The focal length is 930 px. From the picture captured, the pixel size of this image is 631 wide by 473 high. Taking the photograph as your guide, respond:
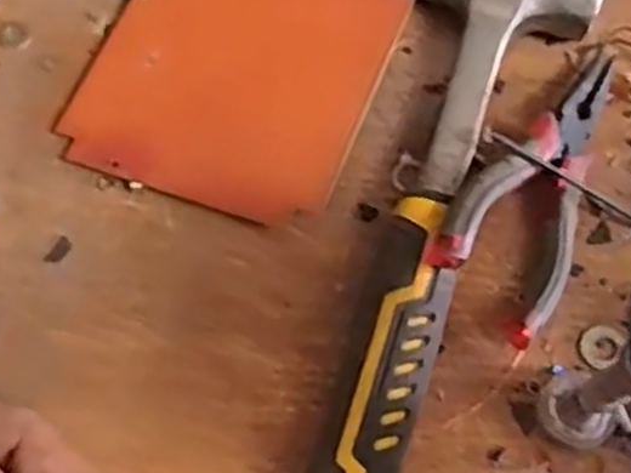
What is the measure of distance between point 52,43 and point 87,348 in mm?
156

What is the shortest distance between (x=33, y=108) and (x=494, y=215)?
21.1 cm

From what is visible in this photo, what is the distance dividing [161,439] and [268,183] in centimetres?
11.8

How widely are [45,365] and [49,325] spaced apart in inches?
0.69

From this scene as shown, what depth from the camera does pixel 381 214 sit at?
39.6 cm

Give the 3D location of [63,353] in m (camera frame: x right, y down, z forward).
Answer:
(-0.101, 0.047, 0.369)

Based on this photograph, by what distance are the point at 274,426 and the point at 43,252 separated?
0.124 metres

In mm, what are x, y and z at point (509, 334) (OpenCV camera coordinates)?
(78, 40, 376)

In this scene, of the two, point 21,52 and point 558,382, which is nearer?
point 558,382

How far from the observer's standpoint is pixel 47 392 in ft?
1.180

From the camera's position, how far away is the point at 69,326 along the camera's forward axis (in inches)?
14.77

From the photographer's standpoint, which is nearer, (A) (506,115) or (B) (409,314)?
(B) (409,314)

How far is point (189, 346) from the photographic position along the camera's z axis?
371 mm

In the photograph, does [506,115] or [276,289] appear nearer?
[276,289]

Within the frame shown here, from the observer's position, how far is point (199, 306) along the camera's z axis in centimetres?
37.9

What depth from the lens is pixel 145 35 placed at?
432 mm

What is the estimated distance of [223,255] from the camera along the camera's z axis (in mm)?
389

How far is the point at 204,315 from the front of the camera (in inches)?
14.85

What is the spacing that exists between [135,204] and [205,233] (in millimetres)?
34

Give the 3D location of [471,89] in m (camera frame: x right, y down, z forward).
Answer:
(0.069, -0.065, 0.411)

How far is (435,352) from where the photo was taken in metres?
0.357
